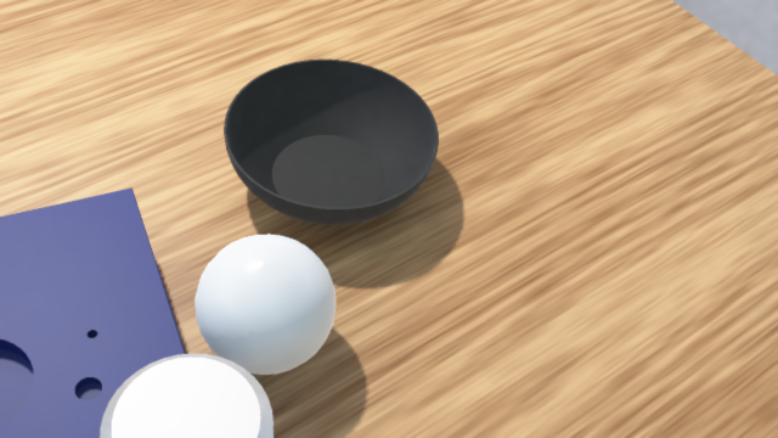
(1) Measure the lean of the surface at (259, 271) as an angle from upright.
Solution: 80°
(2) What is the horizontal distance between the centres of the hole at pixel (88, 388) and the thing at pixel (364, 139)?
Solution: 8 inches
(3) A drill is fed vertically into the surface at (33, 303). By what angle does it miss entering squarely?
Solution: 0°
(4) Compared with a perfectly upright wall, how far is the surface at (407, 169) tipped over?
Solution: 45°
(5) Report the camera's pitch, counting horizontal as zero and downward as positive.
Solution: 49°
